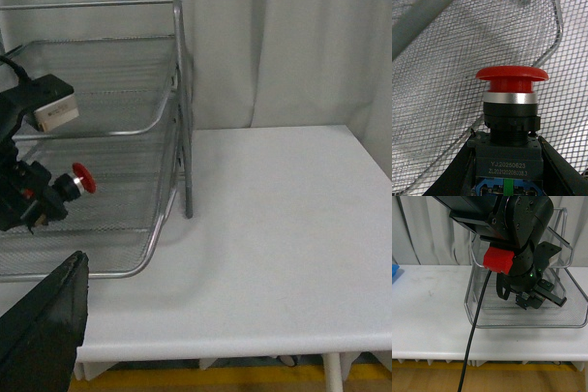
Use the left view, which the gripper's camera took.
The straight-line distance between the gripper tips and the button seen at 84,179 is 33 cm.
